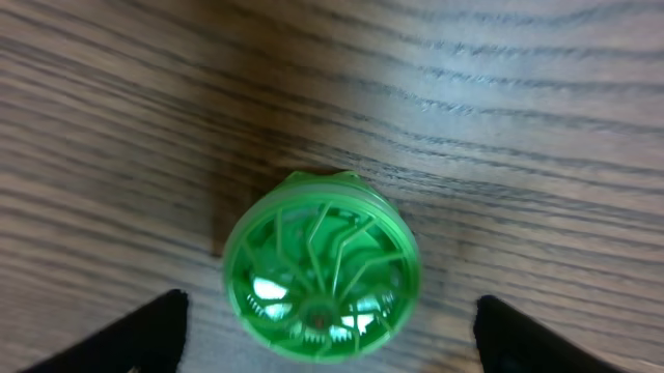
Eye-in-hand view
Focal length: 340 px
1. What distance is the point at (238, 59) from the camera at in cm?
9.3 centimetres
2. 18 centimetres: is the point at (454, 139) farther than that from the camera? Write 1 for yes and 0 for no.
0
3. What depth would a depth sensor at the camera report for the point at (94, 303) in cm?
11.6 centimetres
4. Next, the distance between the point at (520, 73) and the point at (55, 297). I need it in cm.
16.6 centimetres
